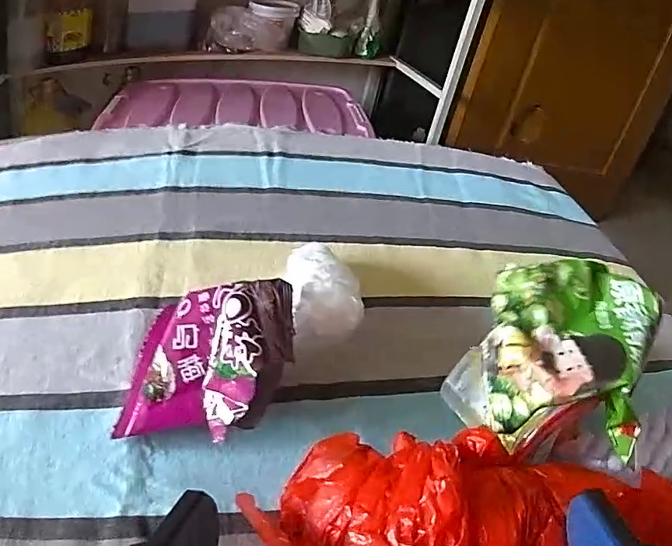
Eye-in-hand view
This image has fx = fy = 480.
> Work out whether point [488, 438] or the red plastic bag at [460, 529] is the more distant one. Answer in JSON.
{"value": "point [488, 438]"}
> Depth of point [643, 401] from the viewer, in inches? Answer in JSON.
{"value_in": 8.2}
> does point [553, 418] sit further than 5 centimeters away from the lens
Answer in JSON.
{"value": true}
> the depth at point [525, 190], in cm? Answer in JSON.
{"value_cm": 37.5}
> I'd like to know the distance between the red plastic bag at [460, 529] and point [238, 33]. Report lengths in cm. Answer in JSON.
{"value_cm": 115.4}
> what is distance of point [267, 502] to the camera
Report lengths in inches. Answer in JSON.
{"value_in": 5.7}
